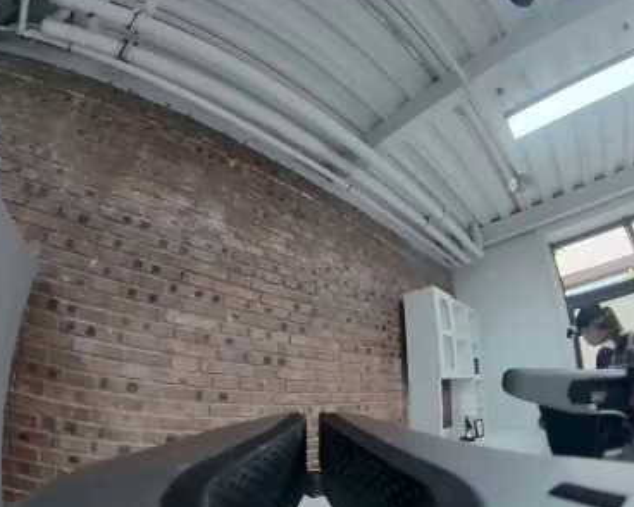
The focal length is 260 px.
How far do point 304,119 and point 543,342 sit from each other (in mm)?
2752

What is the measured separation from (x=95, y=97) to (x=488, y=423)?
12.578ft

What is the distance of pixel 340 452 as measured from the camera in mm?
82

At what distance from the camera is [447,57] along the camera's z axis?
1.187 m

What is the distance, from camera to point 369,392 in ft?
4.766

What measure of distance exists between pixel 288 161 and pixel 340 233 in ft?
1.976

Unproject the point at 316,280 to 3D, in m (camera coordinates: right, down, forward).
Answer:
(-0.004, 0.155, 1.500)

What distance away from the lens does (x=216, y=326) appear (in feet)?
3.394

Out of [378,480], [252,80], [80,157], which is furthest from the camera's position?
[252,80]

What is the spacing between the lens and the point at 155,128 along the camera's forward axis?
1172 mm

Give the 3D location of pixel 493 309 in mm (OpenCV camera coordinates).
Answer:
(1844, 548, 2378)

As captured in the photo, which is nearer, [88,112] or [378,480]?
[378,480]

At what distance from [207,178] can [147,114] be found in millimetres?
501

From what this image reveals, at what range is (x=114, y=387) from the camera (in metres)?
0.699

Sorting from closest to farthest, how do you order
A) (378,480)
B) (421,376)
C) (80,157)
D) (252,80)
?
(378,480) < (80,157) < (252,80) < (421,376)

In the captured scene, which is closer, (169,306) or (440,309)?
(169,306)

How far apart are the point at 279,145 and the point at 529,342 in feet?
8.929

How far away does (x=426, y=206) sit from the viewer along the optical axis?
6.329ft

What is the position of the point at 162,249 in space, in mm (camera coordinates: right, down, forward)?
(-652, -28, 1004)

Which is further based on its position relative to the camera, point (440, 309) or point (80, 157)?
point (440, 309)

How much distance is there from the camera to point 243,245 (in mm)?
1272

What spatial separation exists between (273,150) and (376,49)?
88.9 cm

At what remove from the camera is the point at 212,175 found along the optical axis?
1.303 metres
